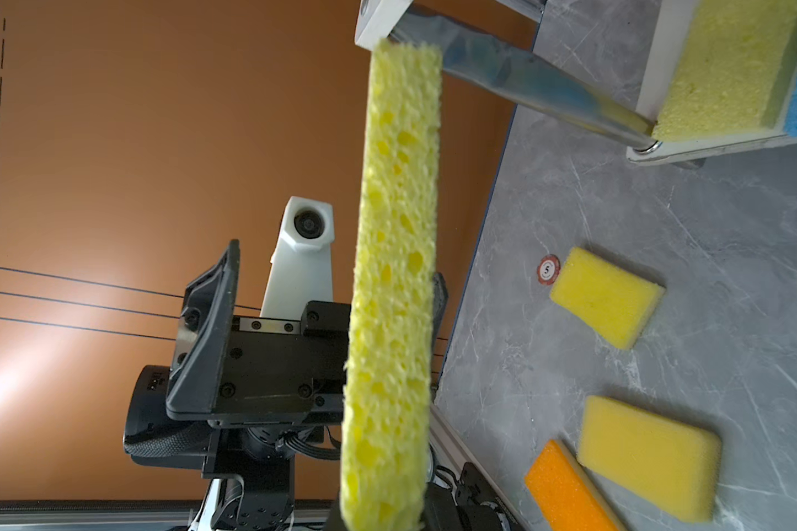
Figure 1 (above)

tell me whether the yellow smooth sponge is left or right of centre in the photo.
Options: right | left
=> right
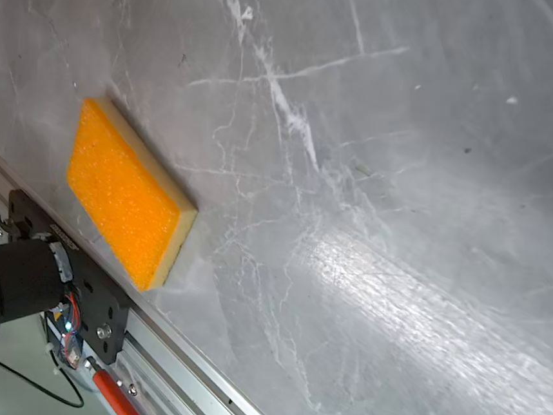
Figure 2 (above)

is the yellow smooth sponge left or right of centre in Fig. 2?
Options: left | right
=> left
